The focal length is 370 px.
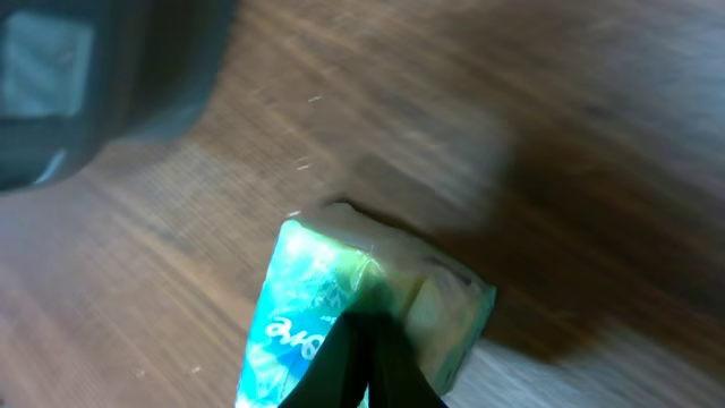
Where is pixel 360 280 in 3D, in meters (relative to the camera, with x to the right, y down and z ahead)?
(-0.001, 0.019, 0.094)

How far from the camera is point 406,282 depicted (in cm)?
9.0

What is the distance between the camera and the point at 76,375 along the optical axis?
231 mm

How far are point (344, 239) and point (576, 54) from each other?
6.8cm

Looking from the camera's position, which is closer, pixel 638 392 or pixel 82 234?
pixel 638 392

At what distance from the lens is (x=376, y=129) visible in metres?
0.10

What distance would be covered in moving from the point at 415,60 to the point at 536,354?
0.08 metres

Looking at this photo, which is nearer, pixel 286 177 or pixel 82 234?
pixel 286 177

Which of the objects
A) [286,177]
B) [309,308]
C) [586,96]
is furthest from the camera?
[286,177]

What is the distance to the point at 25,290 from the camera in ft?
0.81

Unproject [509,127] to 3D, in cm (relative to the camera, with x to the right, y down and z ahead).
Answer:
(3.4, -1.8, 8.6)

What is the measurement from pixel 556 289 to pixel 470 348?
0.087ft

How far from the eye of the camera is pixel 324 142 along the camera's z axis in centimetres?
11.2

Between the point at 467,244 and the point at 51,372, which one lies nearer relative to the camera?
the point at 467,244

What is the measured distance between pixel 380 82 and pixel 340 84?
0.50 inches

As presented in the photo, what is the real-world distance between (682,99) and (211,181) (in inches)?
5.45

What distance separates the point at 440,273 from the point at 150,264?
0.14m

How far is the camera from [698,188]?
0.236 ft

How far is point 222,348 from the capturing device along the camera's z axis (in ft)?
0.50

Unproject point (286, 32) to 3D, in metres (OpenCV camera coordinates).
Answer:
(-0.024, -0.053, 0.112)

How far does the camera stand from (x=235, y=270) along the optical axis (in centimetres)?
14.2

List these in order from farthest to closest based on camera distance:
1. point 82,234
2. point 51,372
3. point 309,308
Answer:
point 51,372 → point 82,234 → point 309,308

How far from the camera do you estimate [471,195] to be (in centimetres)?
9.3
